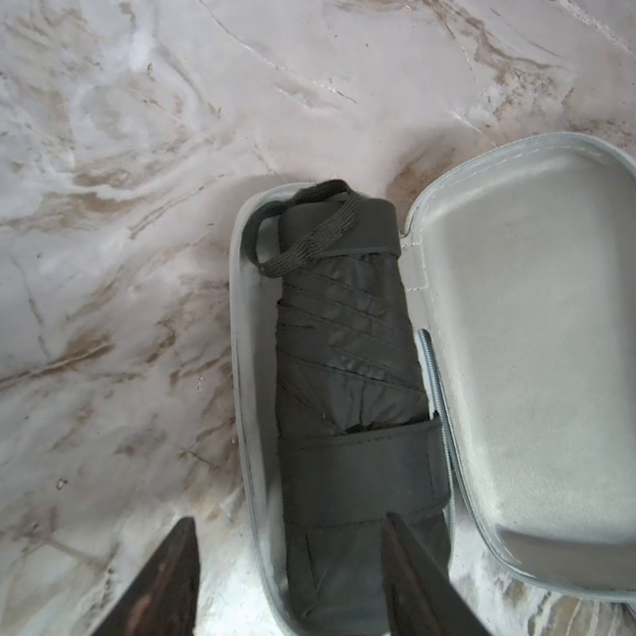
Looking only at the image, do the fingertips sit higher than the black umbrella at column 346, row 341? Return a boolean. false
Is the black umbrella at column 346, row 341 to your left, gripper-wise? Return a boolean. false
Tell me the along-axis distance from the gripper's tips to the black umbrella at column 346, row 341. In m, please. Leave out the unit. 0.06
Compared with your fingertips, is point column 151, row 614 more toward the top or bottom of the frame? bottom
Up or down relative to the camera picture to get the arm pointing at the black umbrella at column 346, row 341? up
